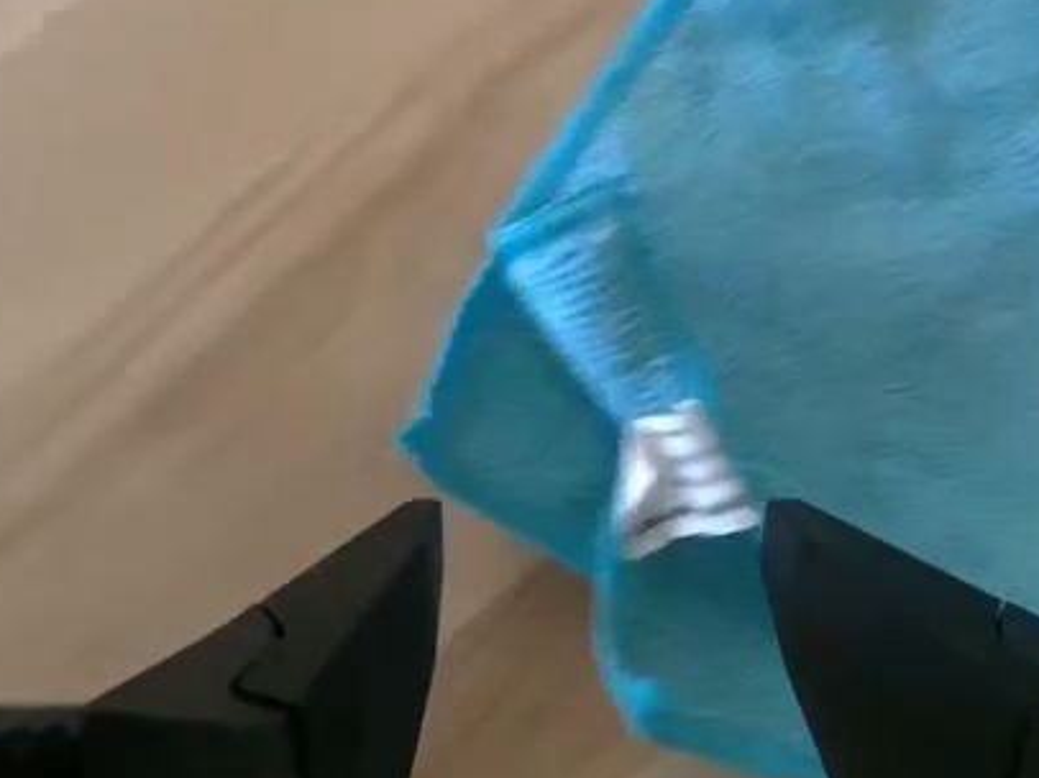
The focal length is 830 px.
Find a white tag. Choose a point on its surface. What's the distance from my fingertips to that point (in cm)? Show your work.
Where the fingertips would meet: pixel (618, 541), depth ≈ 11.0 cm
White tag: pixel (676, 482), depth ≈ 12.8 cm
Ahead = object depth − fingertip depth = 12.8 − 11.0 = 1.8 cm
Right of the fingertips ≈ 1.1 cm
Down from the fingertips ≈ -0.6 cm
Distance = √(ahead² + right² + down²) = √(1.8² + 1.1² + (-0.6)²) = 2.2 cm
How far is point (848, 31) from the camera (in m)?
0.150
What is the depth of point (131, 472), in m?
0.149
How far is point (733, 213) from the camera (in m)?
0.151
